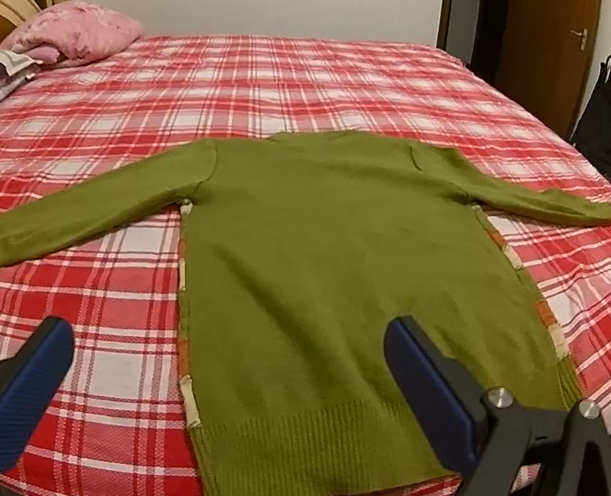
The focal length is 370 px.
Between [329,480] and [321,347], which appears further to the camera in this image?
[321,347]

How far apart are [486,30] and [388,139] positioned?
396.2 cm

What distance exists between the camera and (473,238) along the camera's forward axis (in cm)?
41.9

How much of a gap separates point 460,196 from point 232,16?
6.179ft

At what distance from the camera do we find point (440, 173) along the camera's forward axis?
0.535 meters

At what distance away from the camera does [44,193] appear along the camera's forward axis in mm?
399

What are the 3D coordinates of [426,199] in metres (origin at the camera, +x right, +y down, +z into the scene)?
(0.163, -0.061, 0.475)

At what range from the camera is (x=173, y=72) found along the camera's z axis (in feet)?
2.752

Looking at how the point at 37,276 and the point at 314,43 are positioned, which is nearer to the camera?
the point at 37,276

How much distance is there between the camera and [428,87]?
949 millimetres

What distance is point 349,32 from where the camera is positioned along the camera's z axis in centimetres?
201.3

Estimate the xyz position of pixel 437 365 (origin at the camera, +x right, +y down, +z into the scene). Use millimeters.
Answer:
(36, 31, 91)

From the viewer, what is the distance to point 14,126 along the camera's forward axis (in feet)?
1.794

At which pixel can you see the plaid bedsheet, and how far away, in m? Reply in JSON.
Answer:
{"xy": [121, 365], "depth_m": 0.260}

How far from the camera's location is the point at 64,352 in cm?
9.4

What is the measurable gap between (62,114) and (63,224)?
1.366ft

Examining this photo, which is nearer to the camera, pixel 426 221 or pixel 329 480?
pixel 329 480

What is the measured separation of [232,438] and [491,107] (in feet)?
3.353

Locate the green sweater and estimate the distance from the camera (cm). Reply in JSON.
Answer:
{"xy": [336, 283], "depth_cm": 35.1}
